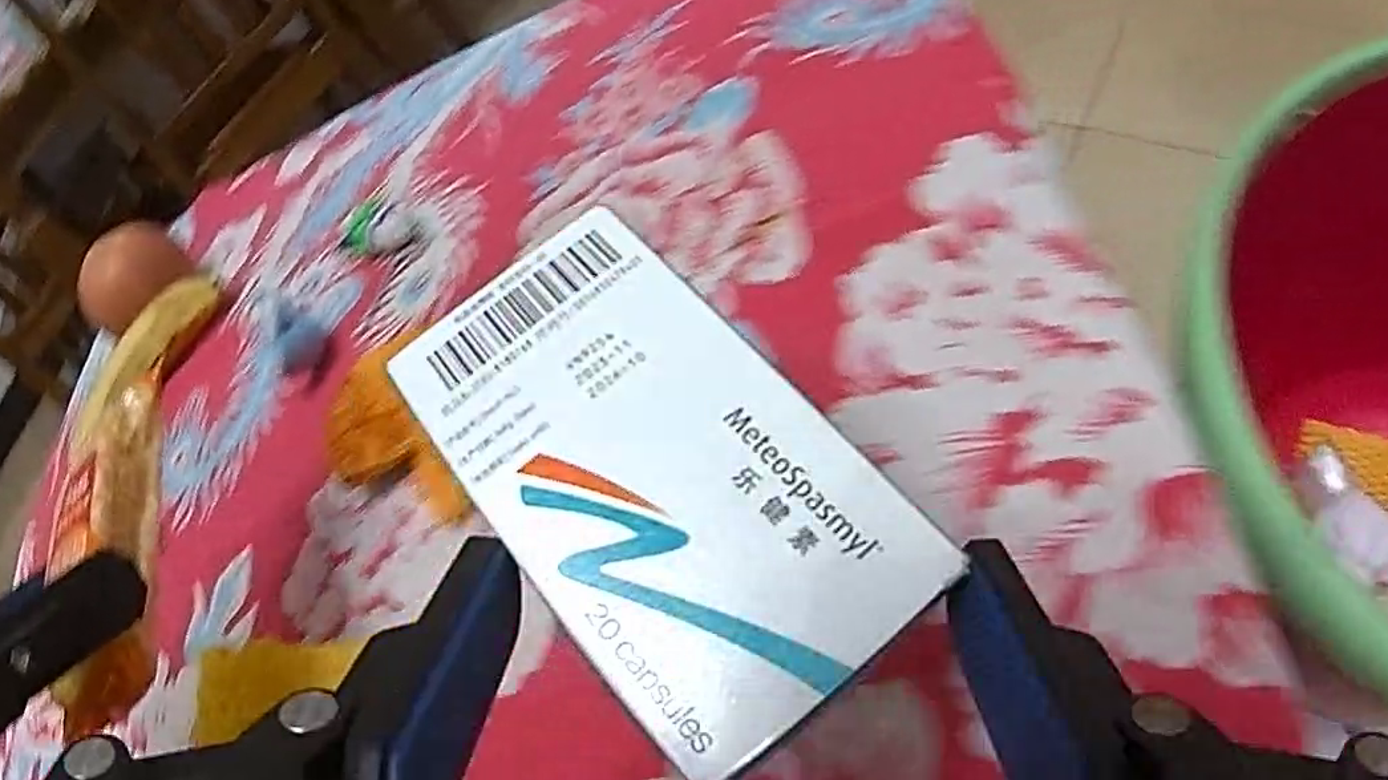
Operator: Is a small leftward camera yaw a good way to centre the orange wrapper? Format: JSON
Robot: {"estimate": "yes"}
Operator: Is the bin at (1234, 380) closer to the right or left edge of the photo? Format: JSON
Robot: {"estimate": "right"}
